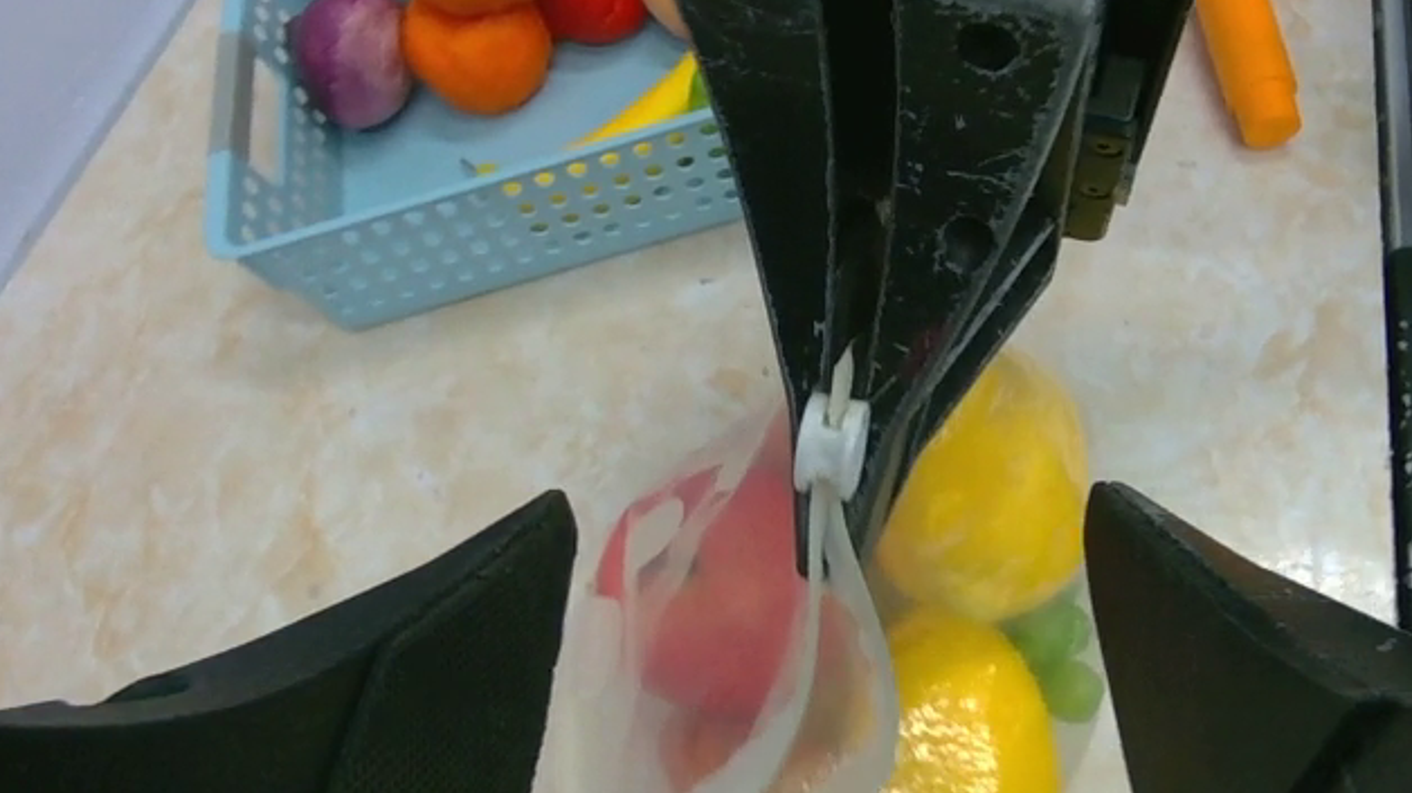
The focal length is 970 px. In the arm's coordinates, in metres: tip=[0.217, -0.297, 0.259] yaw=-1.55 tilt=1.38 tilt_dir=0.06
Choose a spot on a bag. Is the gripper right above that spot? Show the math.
Bag: at (842, 719)
Where the gripper would land: (846, 535)
Error right in the image ~ -0.007 m
Error up in the image ~ -0.022 m
Image right, in the arm's axes = (cos(yaw), sin(yaw)) = (cos(-1.55), sin(-1.55)) = (0.021, -1.000)
Image up, in the arm's axes = (-sin(yaw), cos(yaw)) = (1.000, 0.021)
Move = error right * image right + error up * image up = -0.007 * (0.021, -1.000) + (-0.022) * (1.000, 0.021) = (-0.022, 0.007) m
New position = tip + move = (0.217, -0.297) + (-0.022, 0.007) = (0.195, -0.290) m
Length of the move = sqrt((-0.022)**2 + 0.007**2) = 0.023 m
Lined up (within 0.02 m)? 0.023 >= 0.02, so no
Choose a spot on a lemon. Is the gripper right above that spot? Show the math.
Lemon: at (981, 542)
Where the gripper would land: (846, 535)
Error right in the image ~ 0.020 m
Error up in the image ~ 0.034 m
Image right, in the arm's axes = (cos(yaw), sin(yaw)) = (cos(-1.55), sin(-1.55)) = (0.021, -1.000)
Image up, in the arm's axes = (-sin(yaw), cos(yaw)) = (1.000, 0.021)
Move = error right * image right + error up * image up = 0.020 * (0.021, -1.000) + 0.034 * (1.000, 0.021) = (0.034, -0.019) m
New position = tip + move = (0.217, -0.297) + (0.034, -0.019) = (0.251, -0.316) m
Length of the move = sqrt(0.034**2 + (-0.019)**2) = 0.039 m
Lined up (within 0.02 m)? 0.039 >= 0.02, so no
